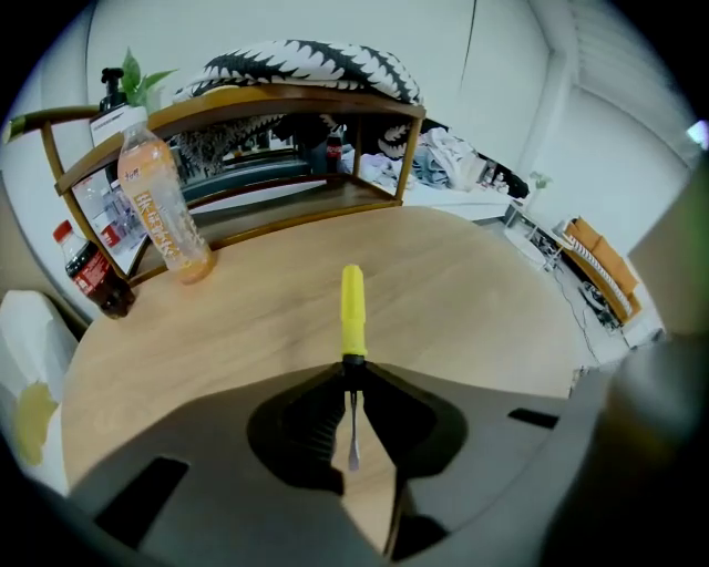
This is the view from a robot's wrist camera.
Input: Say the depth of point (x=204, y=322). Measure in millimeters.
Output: 153mm.
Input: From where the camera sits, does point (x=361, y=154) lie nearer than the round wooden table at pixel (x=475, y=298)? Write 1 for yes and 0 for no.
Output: 0
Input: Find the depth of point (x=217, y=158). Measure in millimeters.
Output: 309mm.
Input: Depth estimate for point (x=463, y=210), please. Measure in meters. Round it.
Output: 1.12m.
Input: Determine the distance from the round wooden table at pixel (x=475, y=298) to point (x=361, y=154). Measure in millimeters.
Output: 561mm.
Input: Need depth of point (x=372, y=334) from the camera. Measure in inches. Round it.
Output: 7in.
